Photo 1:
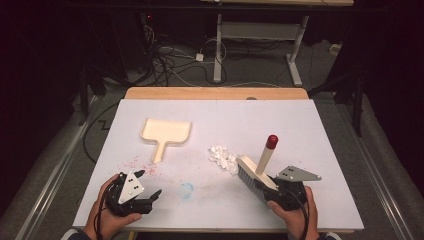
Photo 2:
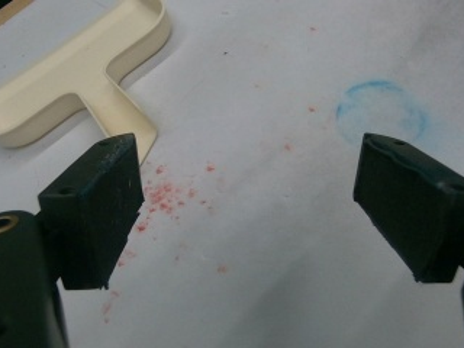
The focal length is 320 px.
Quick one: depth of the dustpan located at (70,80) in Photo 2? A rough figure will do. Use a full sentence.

The dustpan located at (70,80) in Photo 2 has a depth from the camera of 0.26 meters.

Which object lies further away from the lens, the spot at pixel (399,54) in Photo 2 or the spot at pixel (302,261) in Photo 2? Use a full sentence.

Checking the spot at pixel (399,54) in Photo 2 against the spot at pixel (302,261) in Photo 2, the farther from the camera turns out to be the spot at pixel (399,54) in Photo 2.

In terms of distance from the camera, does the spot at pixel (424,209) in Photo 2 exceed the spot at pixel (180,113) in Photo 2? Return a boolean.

false

